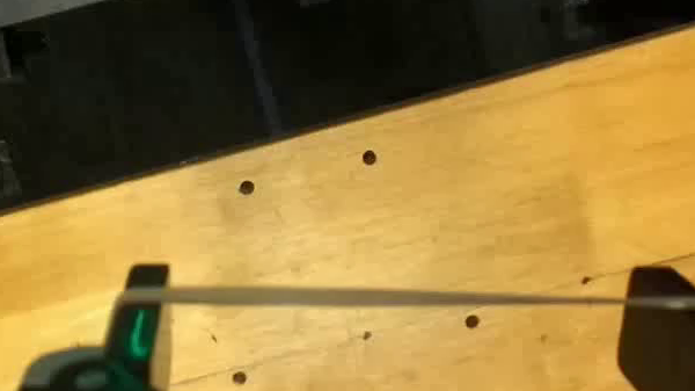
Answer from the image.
In this picture, how far from the camera is the spot at pixel <583, 35> in cm? Reply in plain English.
That's 146.0 cm.
Depth to the spot at pixel <58, 144>, please. Measure in cm. Reply in plain English.
Around 142.9 cm.
I'd like the distance from the camera to the spot at pixel <694, 44>. Measure in cm. Reply in plain English.
Somewhere near 54.7 cm.
If I drew a straight line from the spot at pixel <58, 144> to the spot at pixel <694, 44>, how long would it be in cm? Reply in plain English.
Roughly 113.3 cm.
Depth to the spot at pixel <86, 195>, please. Measure in cm. Reply in plain English.
Looks like 53.8 cm.
